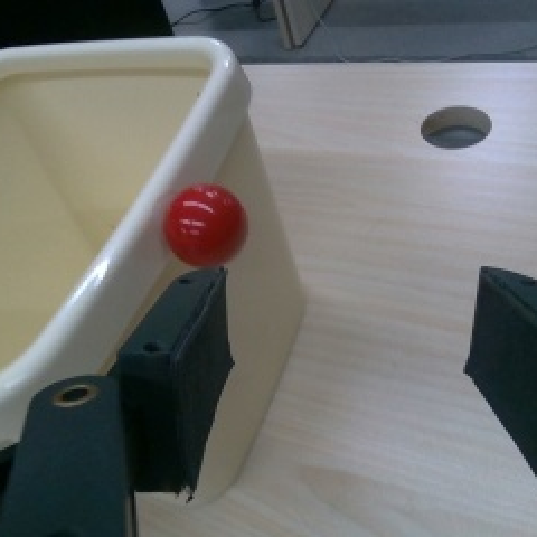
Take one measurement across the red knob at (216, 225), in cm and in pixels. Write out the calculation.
True span ≈ 2.4 cm
Edges: (164, 225), (245, 225)
Span in pixels = 245 - 164 = 81 px
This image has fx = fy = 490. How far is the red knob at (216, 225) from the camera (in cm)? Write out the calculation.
Distance from the camera = focal length × true span / span in pixels = 490 × 2.4 / 81 = 14.5 cm
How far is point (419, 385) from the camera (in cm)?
24.6
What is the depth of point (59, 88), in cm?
23.9
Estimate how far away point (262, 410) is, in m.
0.250
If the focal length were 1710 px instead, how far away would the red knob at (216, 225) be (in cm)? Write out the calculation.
Distance from the camera = focal length × true span / span in pixels = 1710 × 2.4 / 81 = 50.7 cm
